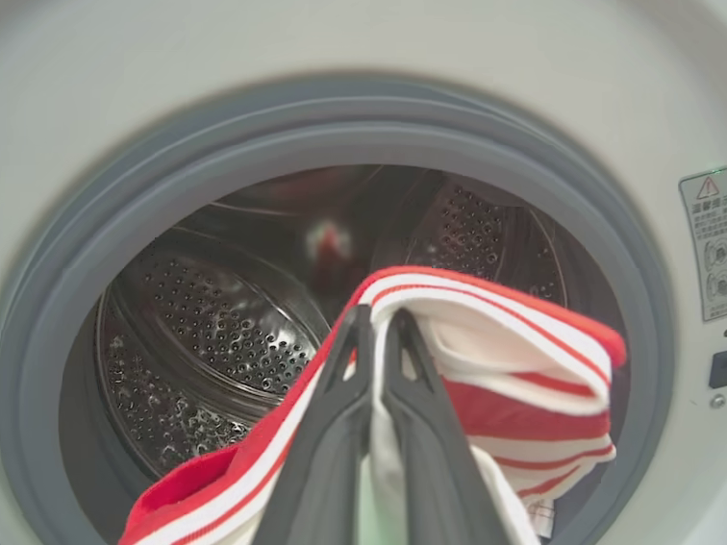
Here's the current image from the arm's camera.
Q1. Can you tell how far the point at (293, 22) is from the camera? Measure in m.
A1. Around 0.142 meters.

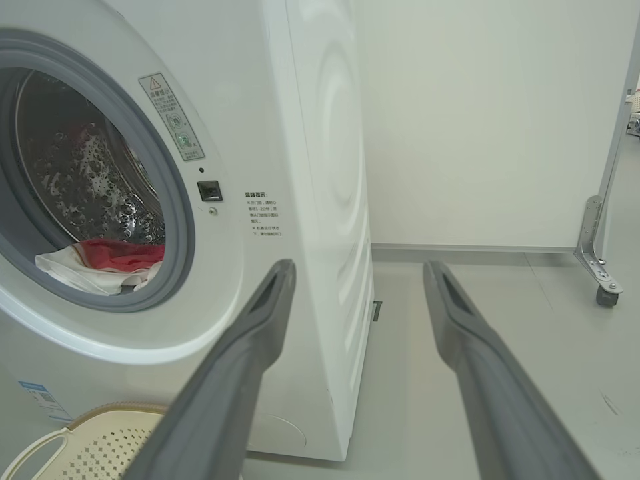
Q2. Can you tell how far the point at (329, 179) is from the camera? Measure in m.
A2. Around 0.408 meters.

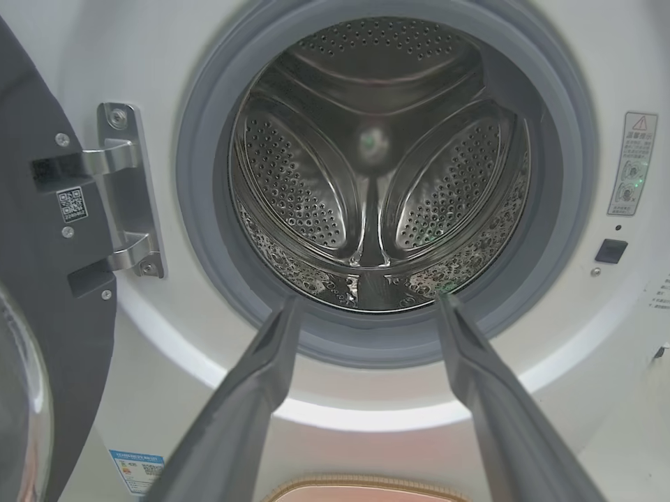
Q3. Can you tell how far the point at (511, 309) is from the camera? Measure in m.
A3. Around 0.292 meters.

